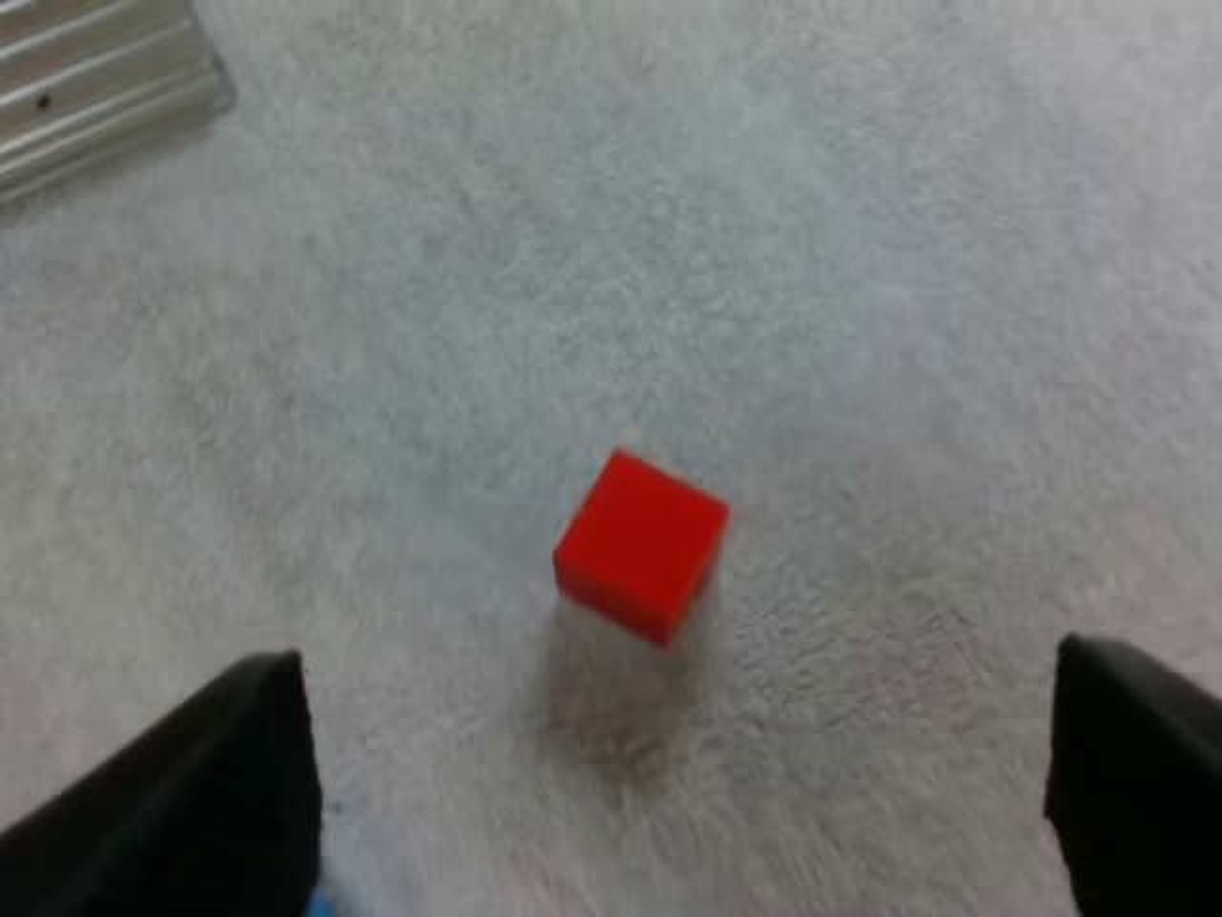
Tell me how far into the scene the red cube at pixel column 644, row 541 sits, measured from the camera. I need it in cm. The depth is 32.2 centimetres.
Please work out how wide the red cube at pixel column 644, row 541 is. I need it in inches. 1.6 inches or so.
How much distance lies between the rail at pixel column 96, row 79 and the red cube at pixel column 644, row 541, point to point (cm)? Estimated: 27.0 centimetres.
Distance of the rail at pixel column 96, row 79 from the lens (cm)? Close to 41.9 centimetres.
